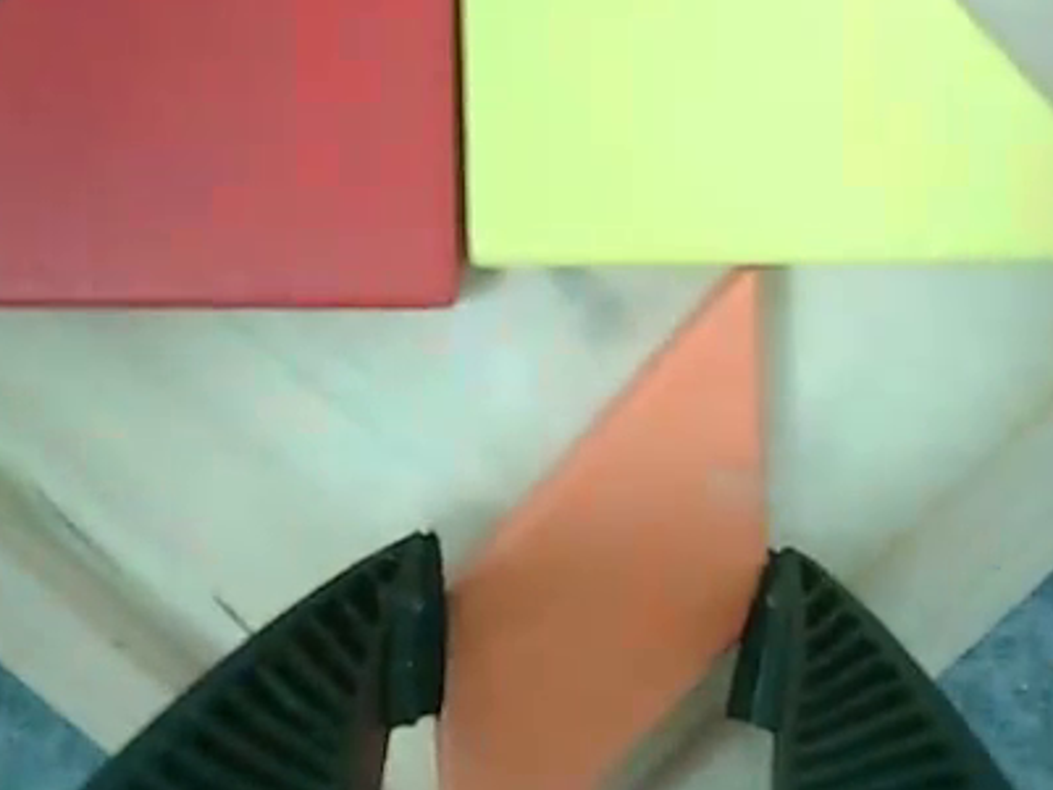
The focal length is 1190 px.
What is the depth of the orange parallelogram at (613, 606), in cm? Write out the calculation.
True span ≈ 2.8 cm
Edges: (508, 515), (698, 680)
Span in pixels = √((698 − 508)² + (680 − 515)²) = 252 px
Depth = focal length × true span / span in pixels = 1190 × 2.8 / 252 = 13.2 cm
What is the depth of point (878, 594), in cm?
13.3
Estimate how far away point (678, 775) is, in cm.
13.7
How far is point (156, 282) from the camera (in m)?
0.125
